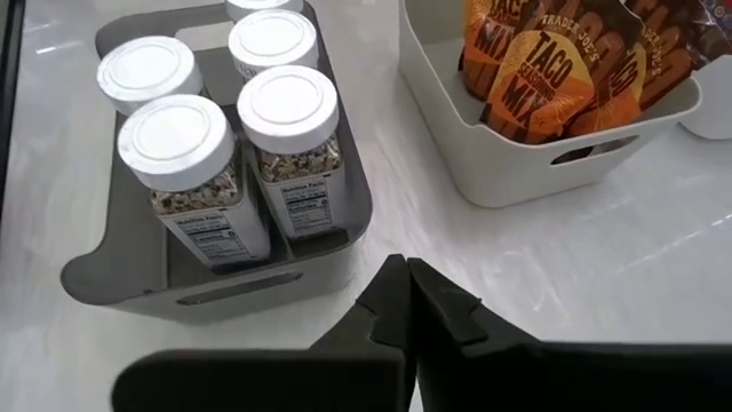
Input: Camera's view: is rightward or leftward the way to push the orange-brown packet at x=575, y=34 so it ends up touching the white-lidded spice jar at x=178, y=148?
Output: leftward
Input: If the wrist camera rolled 180 degrees about its lens axis, on which side of the white-lidded spice jar would the orange-brown packet at x=575, y=34 appear, right or left?
Output: left
Input: Reading the picture downward from its upper edge, which comes last, the white-lidded spice jar or the orange-brown packet at x=575, y=34?
Output: the white-lidded spice jar
